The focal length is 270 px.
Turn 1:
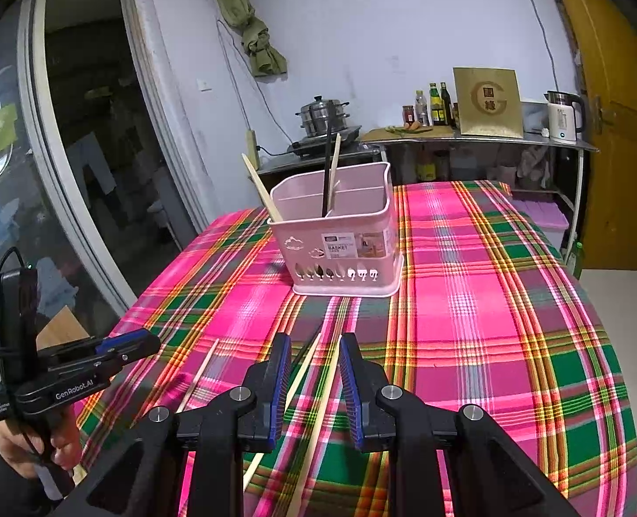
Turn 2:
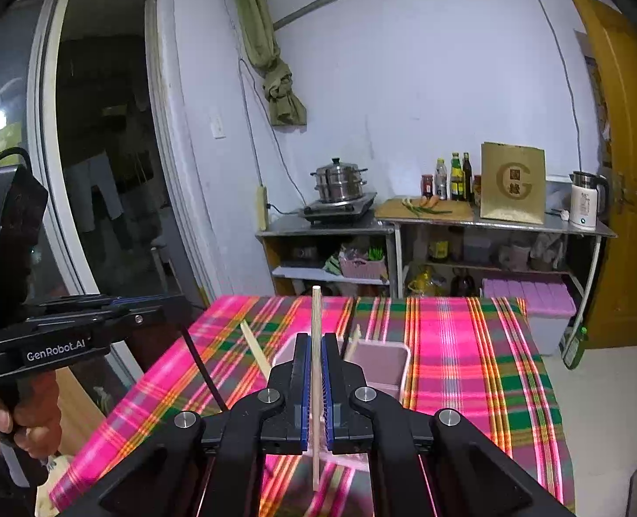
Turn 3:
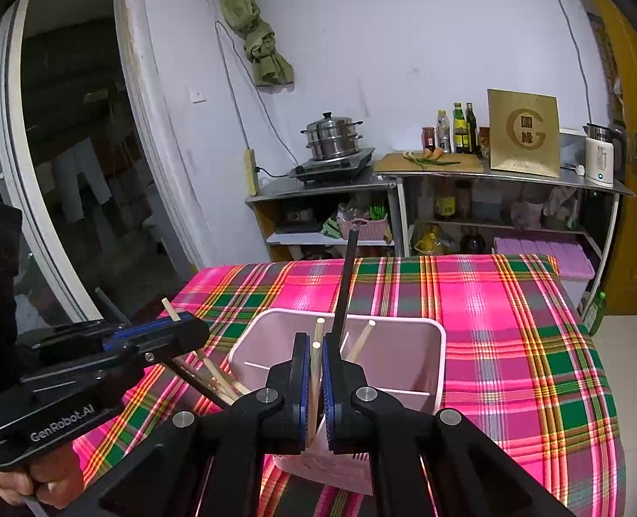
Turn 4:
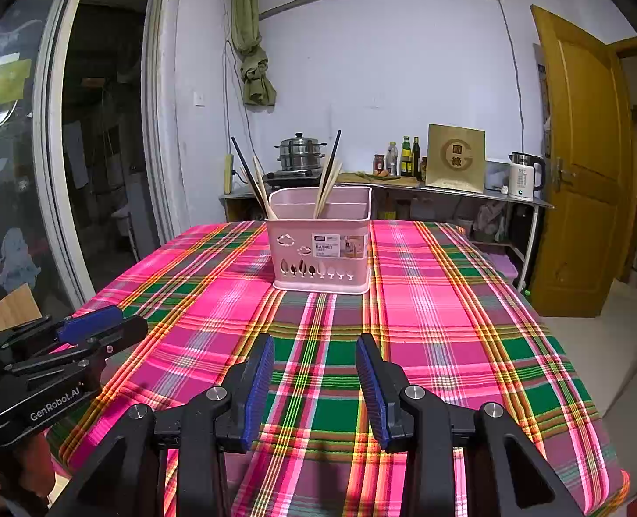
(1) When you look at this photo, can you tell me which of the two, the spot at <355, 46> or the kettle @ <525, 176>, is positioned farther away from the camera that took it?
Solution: the spot at <355, 46>
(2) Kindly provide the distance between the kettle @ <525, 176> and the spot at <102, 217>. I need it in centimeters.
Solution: about 373.6 cm
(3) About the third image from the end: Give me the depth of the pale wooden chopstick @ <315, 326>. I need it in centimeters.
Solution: about 11.8 cm
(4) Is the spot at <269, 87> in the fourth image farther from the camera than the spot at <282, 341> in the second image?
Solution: yep
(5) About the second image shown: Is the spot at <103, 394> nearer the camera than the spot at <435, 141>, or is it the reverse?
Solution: the spot at <103, 394>
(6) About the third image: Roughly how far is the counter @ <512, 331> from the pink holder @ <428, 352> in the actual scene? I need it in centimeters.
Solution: about 21.1 cm
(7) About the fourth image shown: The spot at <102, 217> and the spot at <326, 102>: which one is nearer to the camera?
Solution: the spot at <326, 102>
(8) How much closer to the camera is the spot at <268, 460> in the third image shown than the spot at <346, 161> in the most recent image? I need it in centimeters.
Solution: 146.6 cm
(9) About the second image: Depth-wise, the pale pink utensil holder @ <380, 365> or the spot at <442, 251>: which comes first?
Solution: the pale pink utensil holder @ <380, 365>
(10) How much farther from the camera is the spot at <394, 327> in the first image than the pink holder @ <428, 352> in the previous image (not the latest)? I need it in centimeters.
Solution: 10.0 cm
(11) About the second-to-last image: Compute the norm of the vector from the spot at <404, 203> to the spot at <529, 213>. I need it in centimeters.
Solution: about 68.9 cm
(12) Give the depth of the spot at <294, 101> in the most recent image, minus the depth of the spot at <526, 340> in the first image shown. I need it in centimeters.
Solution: 140.9 cm
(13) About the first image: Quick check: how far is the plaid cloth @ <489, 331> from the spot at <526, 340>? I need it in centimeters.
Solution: about 4.4 cm
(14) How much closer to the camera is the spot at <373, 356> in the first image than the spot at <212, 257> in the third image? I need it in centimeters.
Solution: 96.0 cm
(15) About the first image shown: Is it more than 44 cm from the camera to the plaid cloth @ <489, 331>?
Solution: nope
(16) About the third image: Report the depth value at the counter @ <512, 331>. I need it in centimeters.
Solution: about 28.1 cm
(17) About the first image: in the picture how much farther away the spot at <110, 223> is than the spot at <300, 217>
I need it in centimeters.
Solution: about 193.9 cm
